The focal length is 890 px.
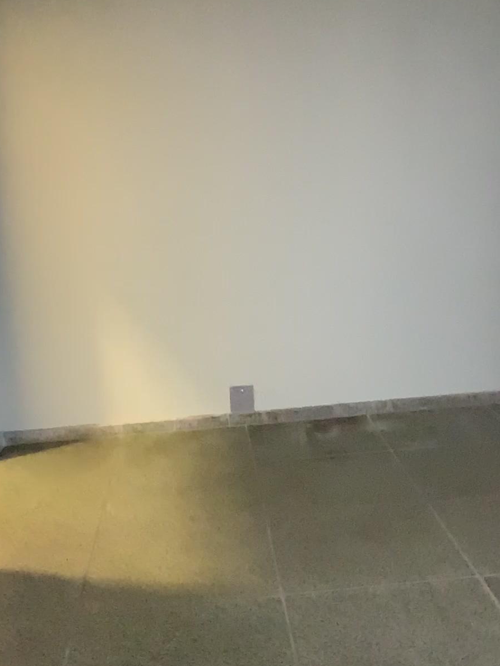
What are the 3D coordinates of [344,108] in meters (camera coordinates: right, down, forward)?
(0.50, -1.18, 4.69)

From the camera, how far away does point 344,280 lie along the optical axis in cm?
486

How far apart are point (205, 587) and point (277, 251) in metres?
2.19

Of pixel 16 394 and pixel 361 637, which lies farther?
pixel 16 394

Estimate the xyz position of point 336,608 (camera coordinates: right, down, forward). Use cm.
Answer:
(28, 90, 289)

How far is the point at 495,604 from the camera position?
2823mm

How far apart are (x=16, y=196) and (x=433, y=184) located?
7.21ft

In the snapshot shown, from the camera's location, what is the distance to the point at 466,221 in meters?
4.85

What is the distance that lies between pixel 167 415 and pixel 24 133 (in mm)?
1659

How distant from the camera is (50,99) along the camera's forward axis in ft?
15.0

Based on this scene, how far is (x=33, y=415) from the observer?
4.89 m

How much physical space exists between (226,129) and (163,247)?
700 millimetres

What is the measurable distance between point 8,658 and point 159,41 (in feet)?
10.1

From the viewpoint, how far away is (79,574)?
325 cm

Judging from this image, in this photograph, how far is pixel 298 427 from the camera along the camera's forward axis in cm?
480

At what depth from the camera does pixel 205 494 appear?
3.97 metres

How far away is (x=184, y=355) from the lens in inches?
193

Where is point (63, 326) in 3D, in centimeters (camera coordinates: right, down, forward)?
(-100, -3, 481)

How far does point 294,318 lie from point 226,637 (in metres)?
2.39
